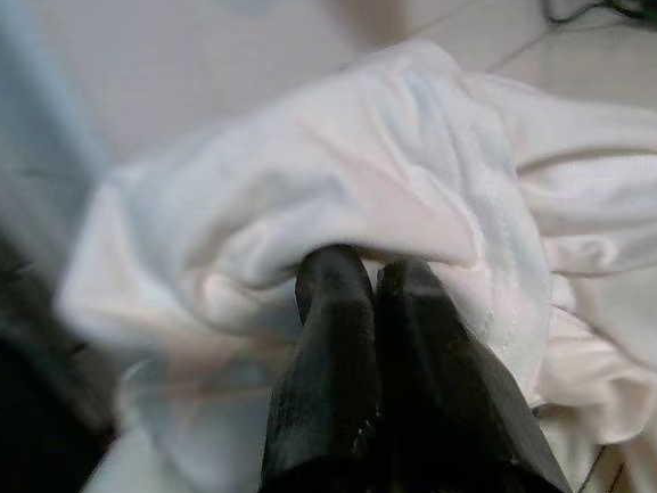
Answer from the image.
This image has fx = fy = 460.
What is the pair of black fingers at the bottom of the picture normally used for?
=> They are normally used for gripping and picking things up.
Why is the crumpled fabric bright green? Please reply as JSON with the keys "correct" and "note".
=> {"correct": false, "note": "The crumpled fabric is not bright green; it is white or off-white."}
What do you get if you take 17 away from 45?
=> 28
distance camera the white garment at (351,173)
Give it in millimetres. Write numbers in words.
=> one hundred six millimetres
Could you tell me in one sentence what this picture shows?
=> A black two-fingered gripper is touching a crumpled white piece of fabric lying on a pale surface.
